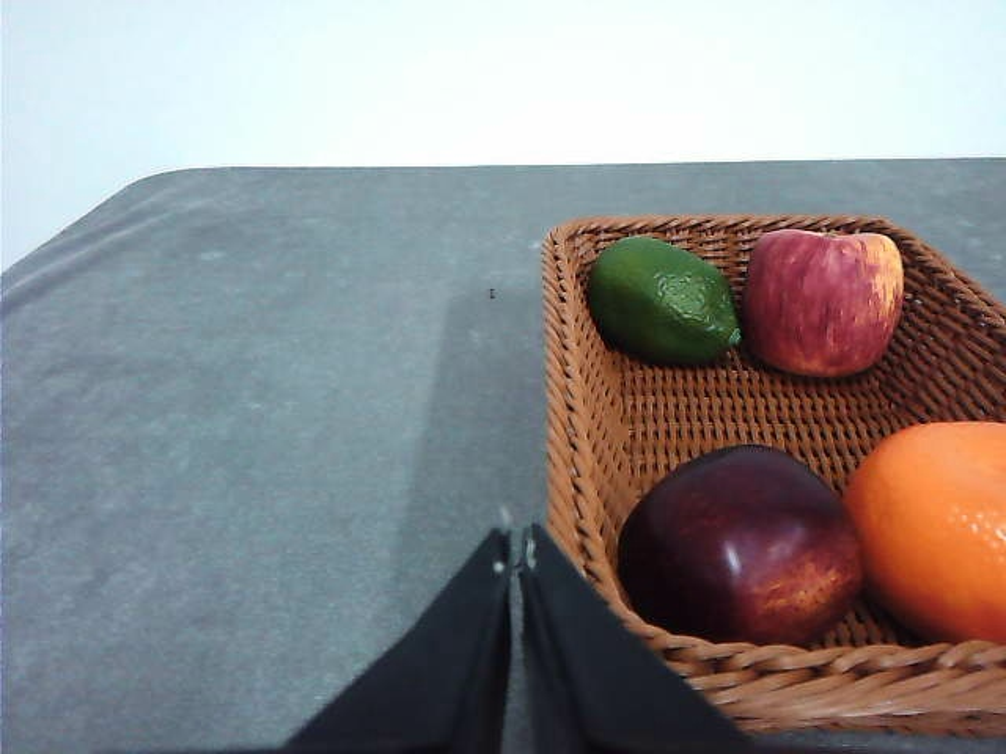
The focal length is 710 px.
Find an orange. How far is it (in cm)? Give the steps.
Pixel: (937, 527)
Edges: (925, 424), (925, 633)
Apparent size = 633 - 424 = 209 px
Real size: about 6.5 cm
Distance = focal length * real size / apparent size = 710 * 6.5 / 209 = 22.1 cm
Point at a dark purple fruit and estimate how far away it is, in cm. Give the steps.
Pixel: (739, 544)
Edges: (618, 544), (859, 544)
Apparent size = 859 - 618 = 241 px
Real size: about 6.8 cm
Distance = focal length * real size / apparent size = 710 * 6.8 / 241 = 20.0 cm
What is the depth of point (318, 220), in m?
0.590
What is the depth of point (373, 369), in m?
0.394
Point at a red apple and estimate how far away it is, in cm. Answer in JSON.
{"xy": [822, 299], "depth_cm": 31.8}
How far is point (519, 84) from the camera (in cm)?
67.2
